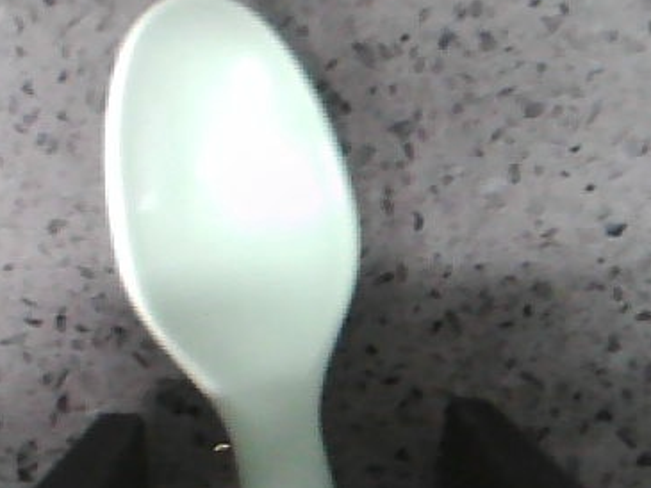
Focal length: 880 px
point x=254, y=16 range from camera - 13 cm
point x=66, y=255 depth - 14 cm
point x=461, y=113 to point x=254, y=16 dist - 4 cm
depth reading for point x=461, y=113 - 14 cm
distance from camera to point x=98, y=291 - 14 cm
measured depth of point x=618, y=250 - 14 cm
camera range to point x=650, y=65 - 14 cm
